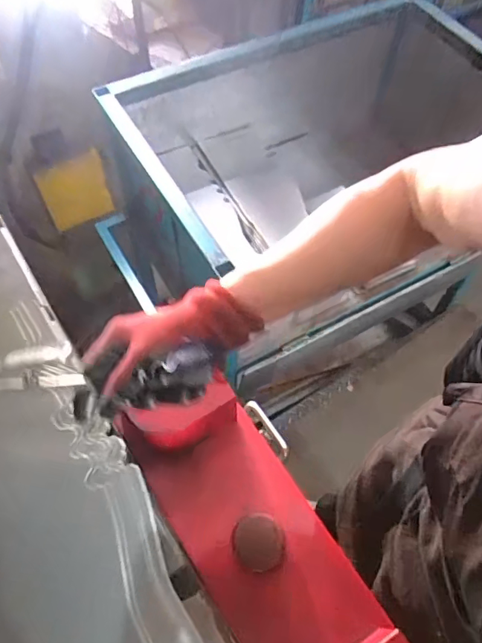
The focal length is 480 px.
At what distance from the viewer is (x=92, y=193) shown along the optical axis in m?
1.749

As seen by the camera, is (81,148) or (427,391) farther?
(81,148)

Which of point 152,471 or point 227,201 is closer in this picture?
point 152,471

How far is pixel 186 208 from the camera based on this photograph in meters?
1.035

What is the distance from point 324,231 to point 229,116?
1.246 meters

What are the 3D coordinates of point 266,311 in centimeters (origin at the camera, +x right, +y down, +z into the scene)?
(2.2, -0.8, 41.8)

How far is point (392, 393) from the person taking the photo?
4.661 feet

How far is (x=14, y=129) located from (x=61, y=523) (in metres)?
1.375

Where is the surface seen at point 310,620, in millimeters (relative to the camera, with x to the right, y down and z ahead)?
(76, 324, 501)

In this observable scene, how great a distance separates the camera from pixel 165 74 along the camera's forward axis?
1.280 meters

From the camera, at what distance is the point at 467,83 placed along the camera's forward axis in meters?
1.411

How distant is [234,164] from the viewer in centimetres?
163.2

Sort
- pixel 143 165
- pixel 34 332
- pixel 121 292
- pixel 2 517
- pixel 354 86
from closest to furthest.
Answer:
pixel 2 517 → pixel 34 332 → pixel 143 165 → pixel 354 86 → pixel 121 292

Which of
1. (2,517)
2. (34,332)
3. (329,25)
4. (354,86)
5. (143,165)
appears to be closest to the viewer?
(2,517)

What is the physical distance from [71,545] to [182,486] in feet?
0.441

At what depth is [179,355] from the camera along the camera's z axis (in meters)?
0.396

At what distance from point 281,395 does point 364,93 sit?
1.060m

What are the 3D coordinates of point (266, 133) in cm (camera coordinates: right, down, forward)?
(8.0, -59.6, 159.6)

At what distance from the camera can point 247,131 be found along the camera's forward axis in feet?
5.160

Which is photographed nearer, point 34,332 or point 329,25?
point 34,332

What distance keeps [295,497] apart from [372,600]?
141 mm

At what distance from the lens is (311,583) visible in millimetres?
524

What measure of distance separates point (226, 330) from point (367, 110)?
56.41 inches
